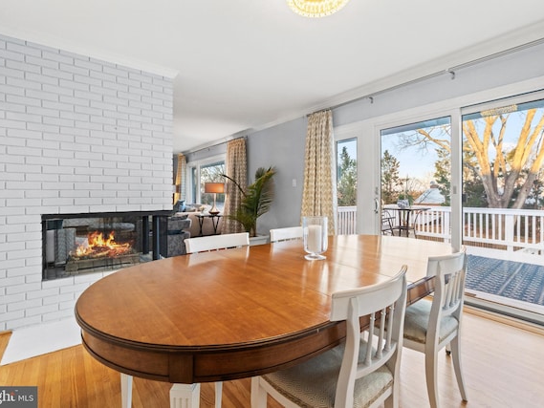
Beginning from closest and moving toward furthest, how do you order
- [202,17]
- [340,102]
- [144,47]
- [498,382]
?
[498,382] < [202,17] < [144,47] < [340,102]

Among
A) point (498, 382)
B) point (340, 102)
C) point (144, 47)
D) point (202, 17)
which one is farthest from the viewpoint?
point (340, 102)

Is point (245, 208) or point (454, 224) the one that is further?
point (245, 208)

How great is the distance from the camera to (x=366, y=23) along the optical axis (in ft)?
7.34

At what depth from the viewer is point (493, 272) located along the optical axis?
293 cm

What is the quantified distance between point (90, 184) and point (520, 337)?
3837 millimetres

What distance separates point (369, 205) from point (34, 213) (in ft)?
11.3

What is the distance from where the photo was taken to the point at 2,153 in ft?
7.86

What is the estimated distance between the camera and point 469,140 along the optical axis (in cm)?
285

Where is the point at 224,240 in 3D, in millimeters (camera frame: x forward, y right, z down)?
(1996, -324, 247)

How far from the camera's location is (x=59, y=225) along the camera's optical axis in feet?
8.90

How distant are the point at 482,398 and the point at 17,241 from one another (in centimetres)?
345

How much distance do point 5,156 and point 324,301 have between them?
2825 millimetres

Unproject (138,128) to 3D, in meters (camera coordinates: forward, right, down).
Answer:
(3.02, -1.37, -0.78)

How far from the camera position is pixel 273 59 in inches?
112

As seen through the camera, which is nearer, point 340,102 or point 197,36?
point 197,36

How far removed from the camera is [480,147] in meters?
2.80

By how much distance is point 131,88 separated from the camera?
297cm

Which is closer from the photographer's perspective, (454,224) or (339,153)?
(454,224)

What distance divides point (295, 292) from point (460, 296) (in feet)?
3.42

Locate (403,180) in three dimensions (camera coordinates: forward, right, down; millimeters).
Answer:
(3451, 1578, -286)

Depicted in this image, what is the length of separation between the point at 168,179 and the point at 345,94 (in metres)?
2.47

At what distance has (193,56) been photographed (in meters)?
2.83
